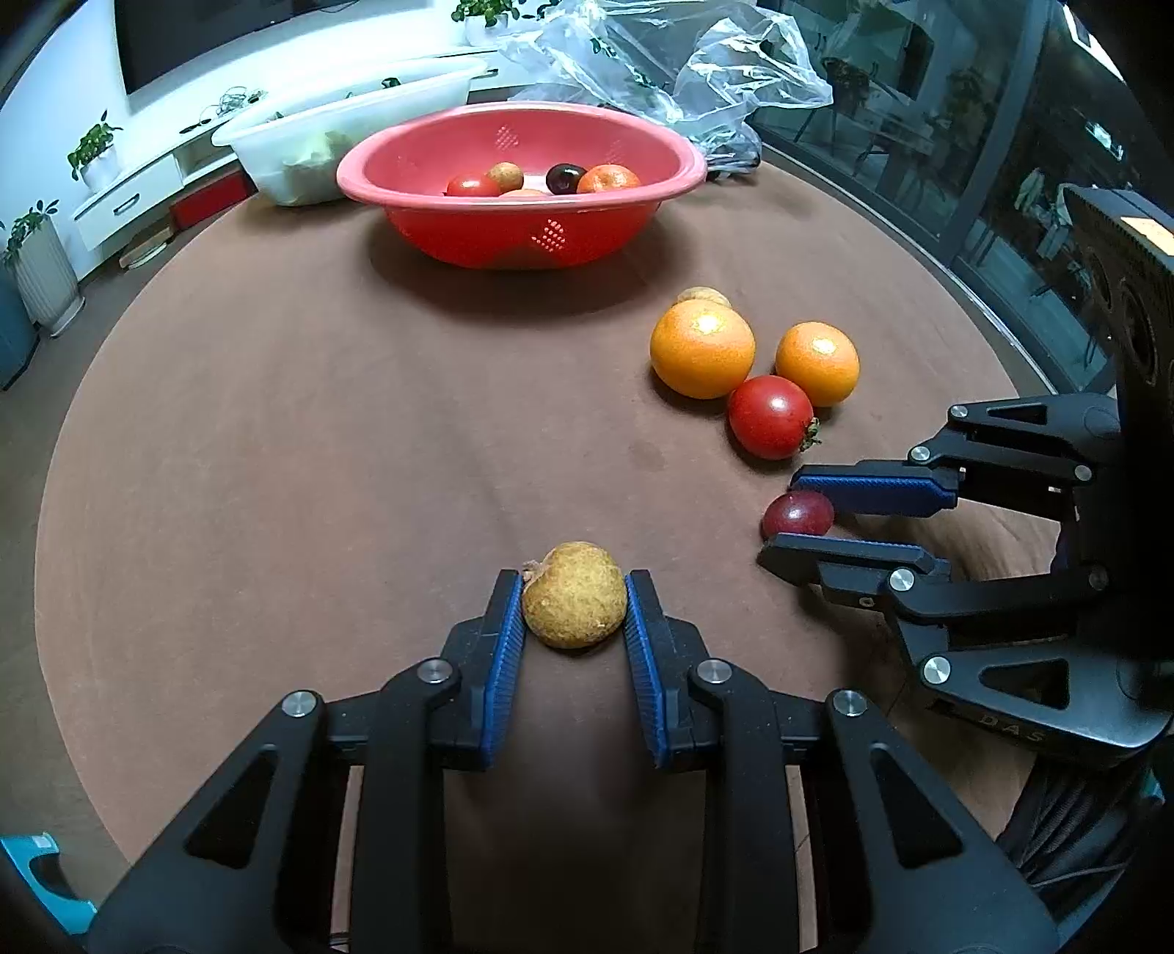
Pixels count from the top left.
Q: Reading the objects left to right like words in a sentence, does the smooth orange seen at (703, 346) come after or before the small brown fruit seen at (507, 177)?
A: After
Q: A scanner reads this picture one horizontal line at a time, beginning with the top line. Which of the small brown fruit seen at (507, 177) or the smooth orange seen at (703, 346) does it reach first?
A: The small brown fruit
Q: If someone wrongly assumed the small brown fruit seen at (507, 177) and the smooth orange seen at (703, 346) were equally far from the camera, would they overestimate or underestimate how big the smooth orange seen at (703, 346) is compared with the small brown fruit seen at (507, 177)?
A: Overestimate
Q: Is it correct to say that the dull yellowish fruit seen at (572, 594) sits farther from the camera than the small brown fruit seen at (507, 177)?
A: No
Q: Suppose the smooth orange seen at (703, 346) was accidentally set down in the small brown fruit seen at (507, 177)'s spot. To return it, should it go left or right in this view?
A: Right
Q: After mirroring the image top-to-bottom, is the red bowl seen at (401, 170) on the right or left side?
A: Left
